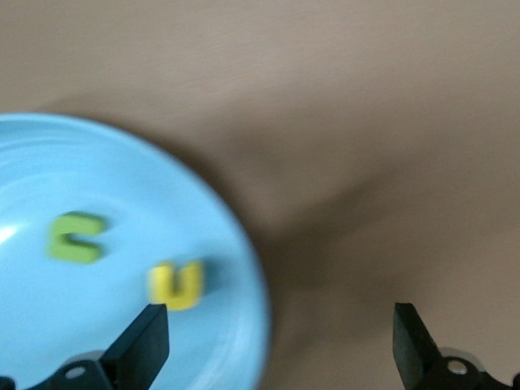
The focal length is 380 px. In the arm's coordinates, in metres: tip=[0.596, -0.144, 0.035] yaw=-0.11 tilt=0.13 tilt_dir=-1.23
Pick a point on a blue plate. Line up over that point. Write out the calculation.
Blue plate: pixel (46, 321)
Going straight down, the gripper lands at: (282, 269)
Gap right in the picture ~ -0.121 m
Gap up in the picture ~ -0.019 m
Picture right, in the arm's axes = (cos(yaw), sin(yaw)) = (cos(-0.11), sin(-0.11)) = (0.994, -0.110)
Picture up, in the arm's axes = (-sin(yaw), cos(yaw)) = (0.110, 0.994)
Move = gap right * picture right + gap up * picture up = -0.121 * (0.994, -0.110) + (-0.019) * (0.110, 0.994) = (-0.122, -0.006) m
Target = tip + move = (0.596, -0.144) + (-0.122, -0.006) = (0.474, -0.150) m
Distance to move = sqrt((-0.122)**2 + (-0.006)**2) = 0.122 m
Lined up to begin with (within 0.02 m)? 0.122 >= 0.02, so no
